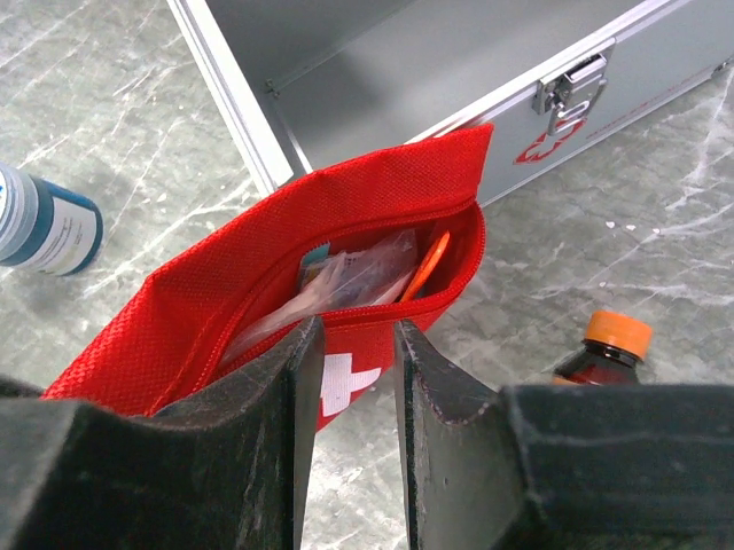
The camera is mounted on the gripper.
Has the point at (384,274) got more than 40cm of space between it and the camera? No
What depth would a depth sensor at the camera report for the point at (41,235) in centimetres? Around 29.1cm.
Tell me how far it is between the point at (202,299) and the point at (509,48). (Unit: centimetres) 25.8cm
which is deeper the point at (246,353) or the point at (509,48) The point at (509,48) is more distant.
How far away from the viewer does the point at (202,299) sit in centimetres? Looks like 12.6cm.
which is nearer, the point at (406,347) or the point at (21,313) I'd say the point at (406,347).
